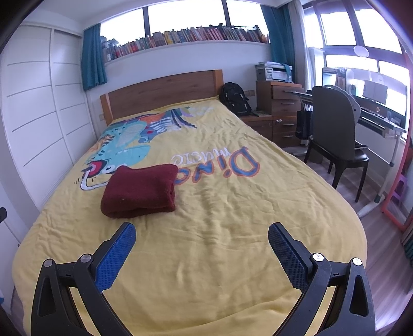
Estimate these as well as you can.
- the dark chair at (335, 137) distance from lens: 742 millimetres
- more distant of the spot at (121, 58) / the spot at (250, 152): the spot at (121, 58)
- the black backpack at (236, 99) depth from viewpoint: 1669 millimetres
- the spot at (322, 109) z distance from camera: 793 millimetres
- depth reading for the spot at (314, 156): 1502 millimetres
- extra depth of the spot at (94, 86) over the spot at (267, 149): 728 millimetres
